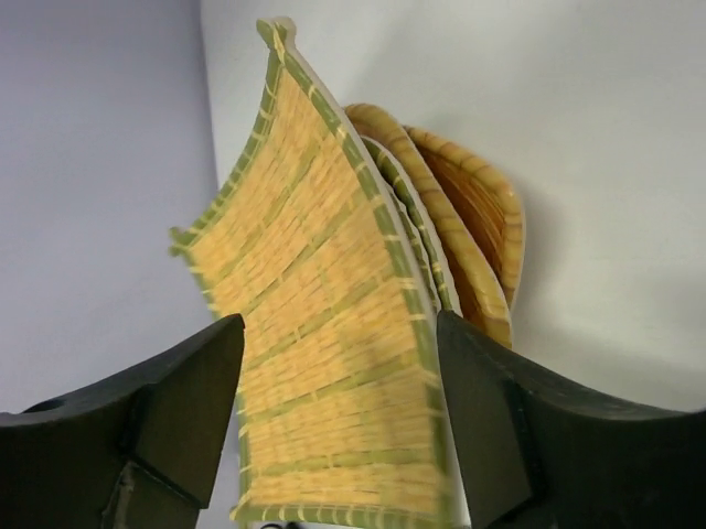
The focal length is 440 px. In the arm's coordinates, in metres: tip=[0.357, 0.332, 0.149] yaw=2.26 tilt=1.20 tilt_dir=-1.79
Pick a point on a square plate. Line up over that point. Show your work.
Square plate: pixel (320, 331)
Where the gripper would land: (403, 316)
Error right in the picture ≈ -0.067 m
Error up in the picture ≈ -0.016 m
Picture right, in the arm's axes = (cos(yaw), sin(yaw)) = (cos(2.26), sin(2.26)) = (-0.636, 0.772)
Picture up, in the arm's axes = (-sin(yaw), cos(yaw)) = (-0.772, -0.636)
Move = error right × picture right + error up × picture up = -0.067 × (-0.636, 0.772) + (-0.016) × (-0.772, -0.636) = (0.055, -0.042) m
Target = tip + move = (0.357, 0.332) + (0.055, -0.042) = (0.412, 0.290) m
Length of the move = √(0.055² + (-0.042)²) = 0.069 m
Lined up already (within 0.02 m)? 0.069 ≥ 0.02, so no
